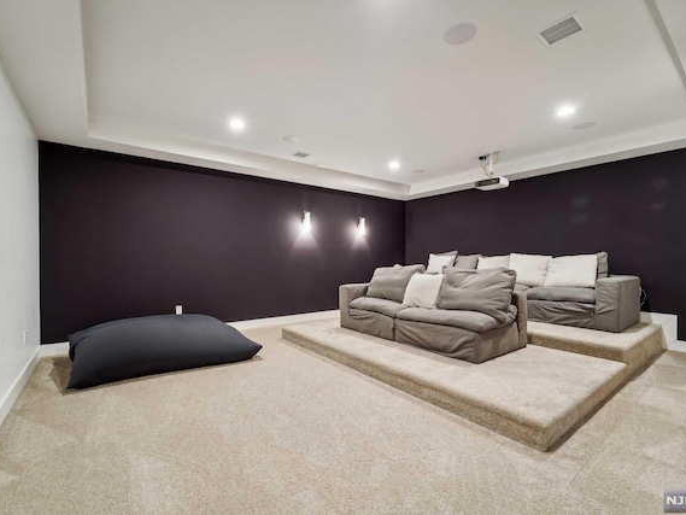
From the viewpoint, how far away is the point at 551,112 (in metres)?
3.48

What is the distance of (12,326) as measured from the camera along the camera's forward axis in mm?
2407

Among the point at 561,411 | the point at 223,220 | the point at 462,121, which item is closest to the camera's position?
the point at 561,411

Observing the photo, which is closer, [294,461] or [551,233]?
[294,461]

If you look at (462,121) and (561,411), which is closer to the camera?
(561,411)

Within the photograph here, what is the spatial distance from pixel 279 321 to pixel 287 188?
216 cm

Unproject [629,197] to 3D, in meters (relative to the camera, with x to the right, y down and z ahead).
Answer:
(3.72, -0.78, 4.42)

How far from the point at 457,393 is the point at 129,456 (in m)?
1.93

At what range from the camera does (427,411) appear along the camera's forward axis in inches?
88.3

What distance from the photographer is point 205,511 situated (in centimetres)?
134

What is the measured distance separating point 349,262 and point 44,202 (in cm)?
444

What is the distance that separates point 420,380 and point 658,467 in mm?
1257

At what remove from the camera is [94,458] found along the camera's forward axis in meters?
1.68

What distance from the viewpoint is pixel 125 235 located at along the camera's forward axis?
4003mm

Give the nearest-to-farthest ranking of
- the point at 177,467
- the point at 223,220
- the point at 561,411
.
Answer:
the point at 177,467
the point at 561,411
the point at 223,220

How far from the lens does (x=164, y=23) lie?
204 centimetres

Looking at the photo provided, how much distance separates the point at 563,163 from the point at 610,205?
825mm

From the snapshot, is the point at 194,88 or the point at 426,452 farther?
the point at 194,88

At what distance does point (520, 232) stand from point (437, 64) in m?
3.87

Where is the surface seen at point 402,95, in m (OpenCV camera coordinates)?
(0.54, -1.48, 3.06)

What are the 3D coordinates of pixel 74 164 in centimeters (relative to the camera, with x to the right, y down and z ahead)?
(-307, -106, 371)

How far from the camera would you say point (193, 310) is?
14.6 ft

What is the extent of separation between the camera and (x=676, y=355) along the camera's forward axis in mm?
3661
